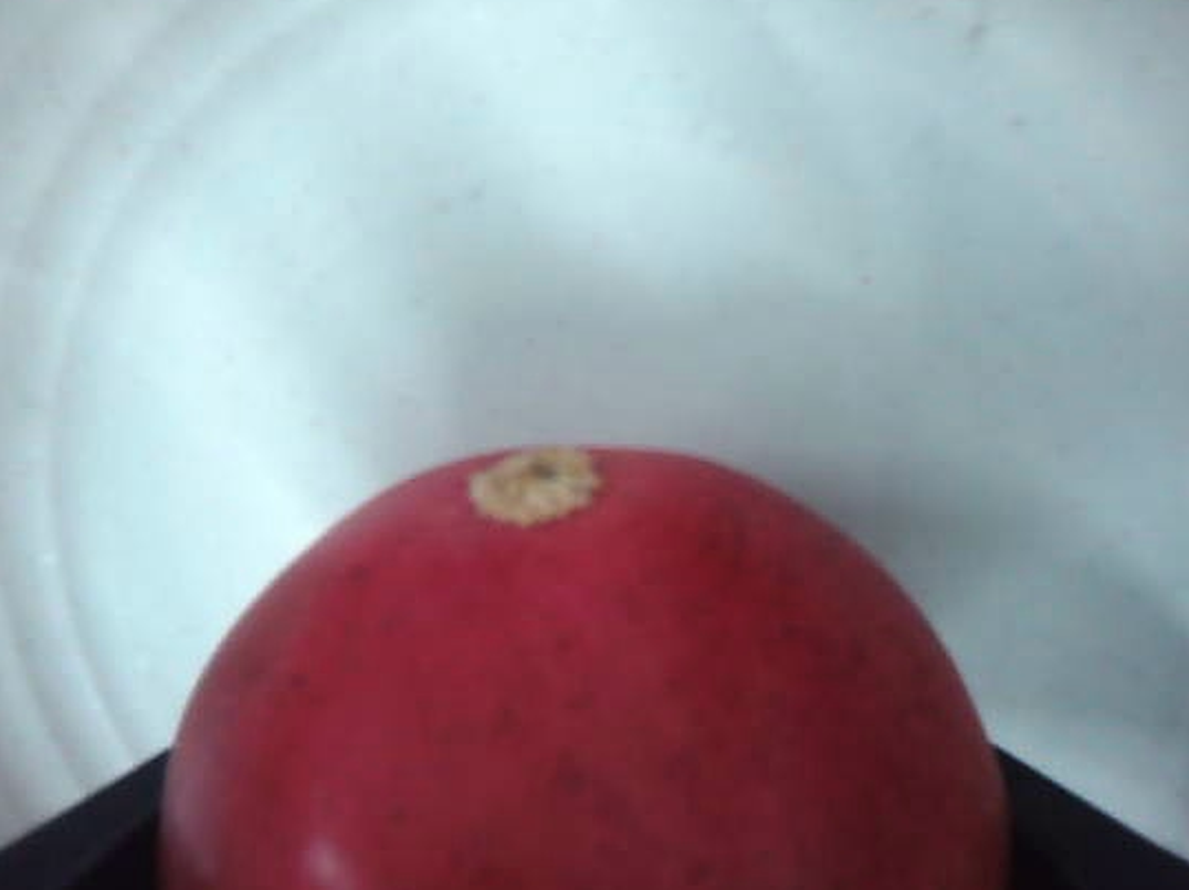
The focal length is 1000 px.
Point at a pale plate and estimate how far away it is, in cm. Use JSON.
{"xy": [184, 301], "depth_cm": 12.6}
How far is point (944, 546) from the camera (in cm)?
12.2
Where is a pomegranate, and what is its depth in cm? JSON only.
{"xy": [580, 763], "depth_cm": 6.7}
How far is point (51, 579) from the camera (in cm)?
13.9
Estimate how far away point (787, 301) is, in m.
0.12
